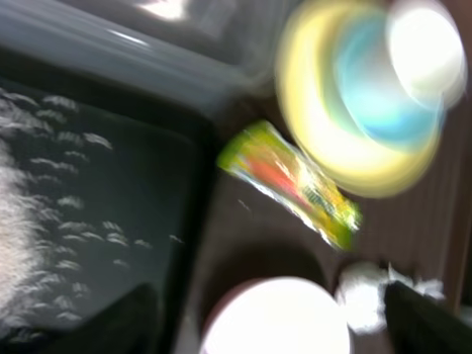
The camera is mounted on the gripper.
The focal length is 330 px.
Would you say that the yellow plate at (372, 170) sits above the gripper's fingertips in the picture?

Yes

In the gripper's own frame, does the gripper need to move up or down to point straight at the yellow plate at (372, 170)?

Down

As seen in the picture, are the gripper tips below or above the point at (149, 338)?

Above

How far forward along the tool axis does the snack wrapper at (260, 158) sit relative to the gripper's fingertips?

18.8 centimeters

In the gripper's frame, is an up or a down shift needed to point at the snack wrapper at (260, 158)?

Down

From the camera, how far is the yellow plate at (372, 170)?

32.7 centimeters

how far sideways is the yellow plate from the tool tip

Right: 10.4 centimeters

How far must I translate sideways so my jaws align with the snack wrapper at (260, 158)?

Left: 0.6 centimeters

